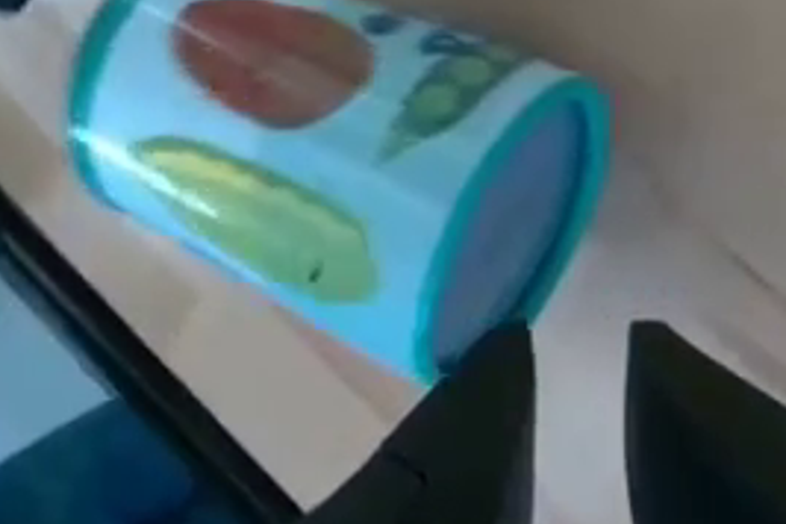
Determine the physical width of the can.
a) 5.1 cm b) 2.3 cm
a)
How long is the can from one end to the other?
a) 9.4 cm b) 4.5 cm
a)
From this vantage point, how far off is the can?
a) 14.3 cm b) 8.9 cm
a)
